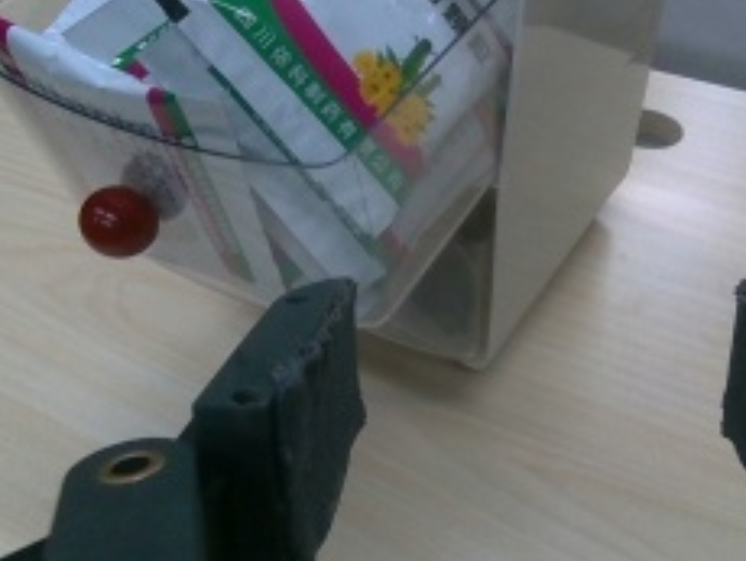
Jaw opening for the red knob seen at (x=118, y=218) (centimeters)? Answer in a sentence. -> The breadth of the red knob seen at (x=118, y=218) is about 1.7 centimeters.
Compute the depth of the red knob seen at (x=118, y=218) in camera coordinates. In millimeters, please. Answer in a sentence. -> The red knob seen at (x=118, y=218) appears at a camera distance of 162 millimeters.
